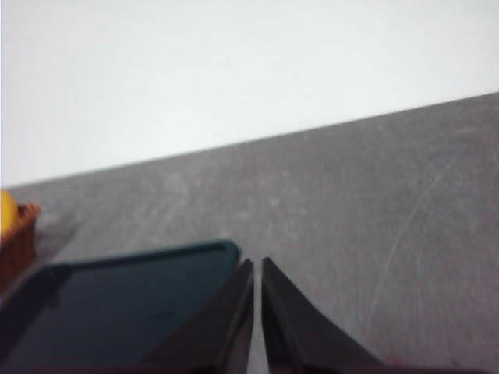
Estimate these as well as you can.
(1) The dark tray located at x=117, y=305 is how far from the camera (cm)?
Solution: 36.2
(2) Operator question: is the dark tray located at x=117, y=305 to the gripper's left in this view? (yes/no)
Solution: Yes.
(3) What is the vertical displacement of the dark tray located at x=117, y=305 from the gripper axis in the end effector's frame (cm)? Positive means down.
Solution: 17.3
